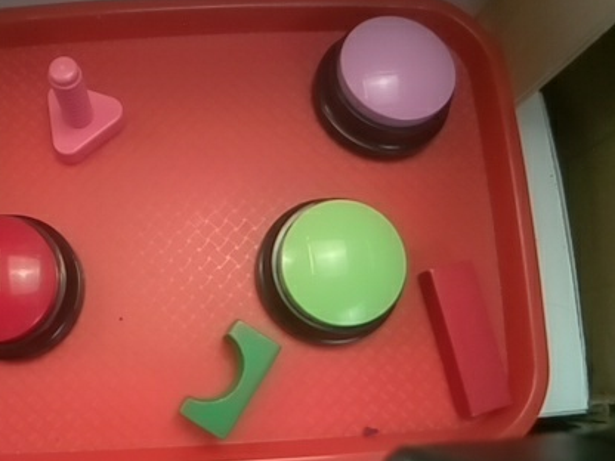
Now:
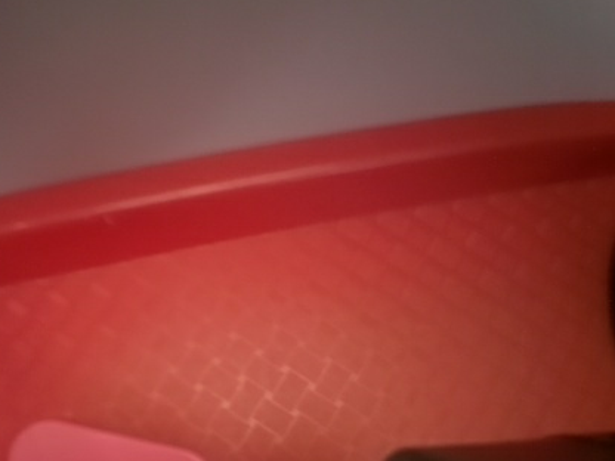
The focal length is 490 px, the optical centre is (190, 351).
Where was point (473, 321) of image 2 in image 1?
[244, 81]
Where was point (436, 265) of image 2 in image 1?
[232, 57]
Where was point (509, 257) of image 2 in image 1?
[266, 59]
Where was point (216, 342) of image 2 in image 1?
[133, 73]
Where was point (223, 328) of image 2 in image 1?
[137, 68]
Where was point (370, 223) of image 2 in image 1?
[207, 38]
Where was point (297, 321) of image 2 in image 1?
[168, 70]
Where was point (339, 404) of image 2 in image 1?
[179, 103]
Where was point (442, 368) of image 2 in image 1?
[226, 96]
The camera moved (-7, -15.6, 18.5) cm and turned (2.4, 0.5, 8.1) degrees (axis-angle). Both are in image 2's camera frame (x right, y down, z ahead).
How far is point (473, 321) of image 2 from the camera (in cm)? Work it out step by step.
In image 1: (244, 81)
Lens distortion: too large to triangulate
Depth by eye: about 13.1 cm
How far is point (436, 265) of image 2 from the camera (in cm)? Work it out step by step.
In image 1: (232, 57)
Lens distortion: too large to triangulate
Depth by eye: about 13.3 cm
